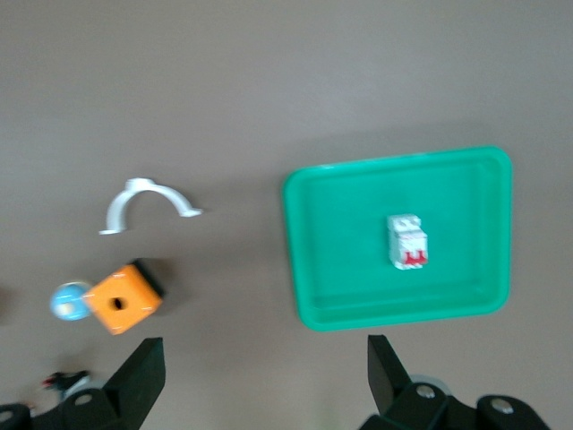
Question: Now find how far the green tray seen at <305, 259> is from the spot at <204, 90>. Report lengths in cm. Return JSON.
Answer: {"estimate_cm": 29.5}

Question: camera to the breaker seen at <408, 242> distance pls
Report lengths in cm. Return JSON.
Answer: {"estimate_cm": 48.1}

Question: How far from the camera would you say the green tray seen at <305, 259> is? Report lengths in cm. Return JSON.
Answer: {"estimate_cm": 54.5}

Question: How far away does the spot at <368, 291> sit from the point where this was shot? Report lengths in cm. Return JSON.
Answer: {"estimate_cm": 56.8}

